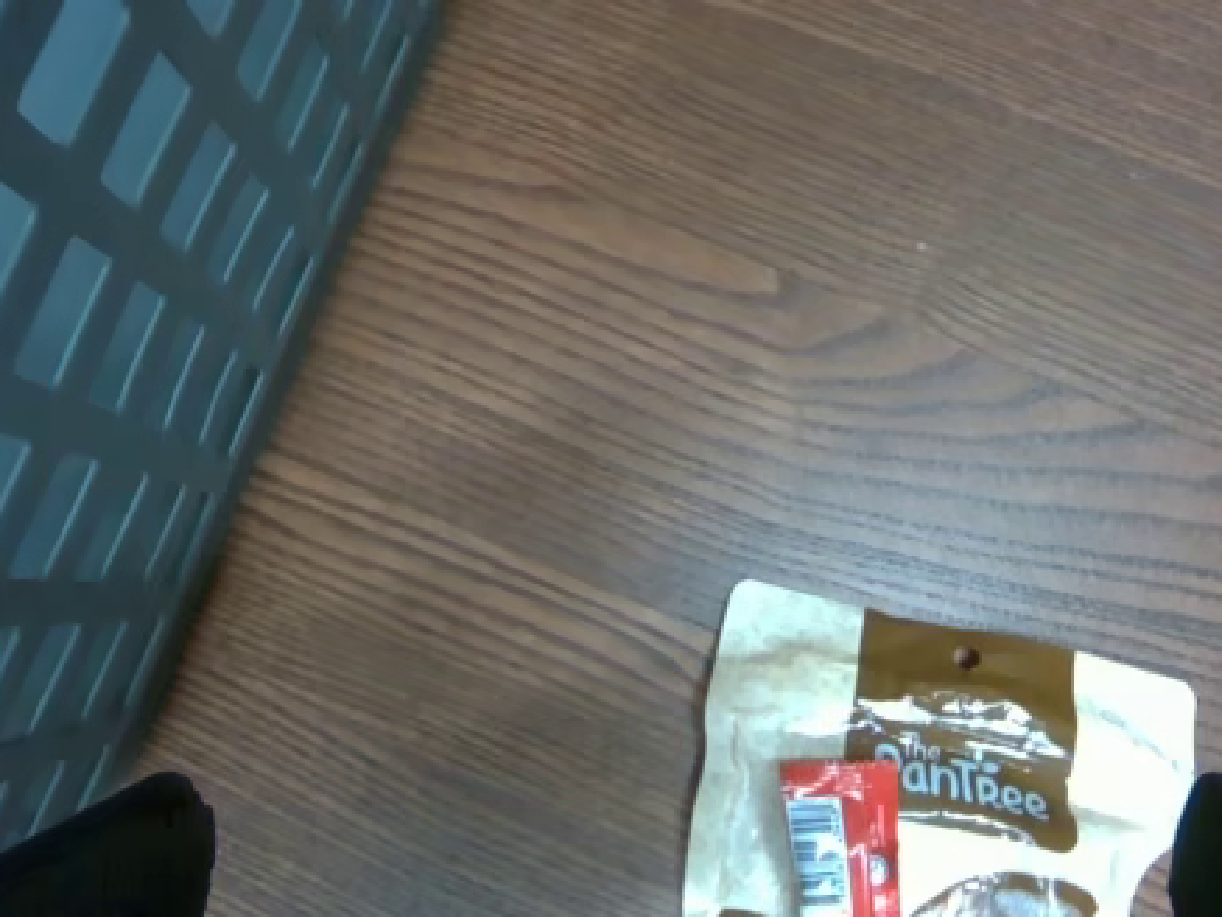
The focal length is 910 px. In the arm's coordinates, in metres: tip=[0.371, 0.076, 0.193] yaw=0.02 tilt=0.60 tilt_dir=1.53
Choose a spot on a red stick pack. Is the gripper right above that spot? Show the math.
Red stick pack: at (837, 792)
Where the gripper would land: (650, 701)
Error right in the picture ≈ 0.054 m
Error up in the picture ≈ -0.024 m
Picture right, in the arm's axes = (cos(yaw), sin(yaw)) = (cos(0.02), sin(0.02)) = (1.000, 0.020)
Picture up, in the arm's axes = (-sin(yaw), cos(yaw)) = (-0.020, 1.000)
Move = error right · picture right + error up · picture up = 0.054 · (1.000, 0.020) + (-0.024) · (-0.020, 1.000) = (0.054, -0.023) m
Target = tip + move = (0.371, 0.076) + (0.054, -0.023) = (0.425, 0.053) m
Distance to move = √(0.054² + (-0.023)²) = 0.059 m
Lined up (within 0.02 m)? 0.059 ≥ 0.02, so no
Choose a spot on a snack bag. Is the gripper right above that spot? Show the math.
Snack bag: at (1038, 739)
Where the gripper would land: (650, 701)
Error right in the picture ≈ 0.119 m
Error up in the picture ≈ -0.010 m
Picture right, in the arm's axes = (cos(yaw), sin(yaw)) = (cos(0.02), sin(0.02)) = (1.000, 0.020)
Picture up, in the arm's axes = (-sin(yaw), cos(yaw)) = (-0.020, 1.000)
Move = error right · picture right + error up · picture up = 0.119 · (1.000, 0.020) + (-0.010) · (-0.020, 1.000) = (0.119, -0.008) m
Target = tip + move = (0.371, 0.076) + (0.119, -0.008) = (0.490, 0.068) m
Distance to move = √(0.119² + (-0.008)²) = 0.119 m
Lined up (within 0.02 m)? 0.119 ≥ 0.02, so no
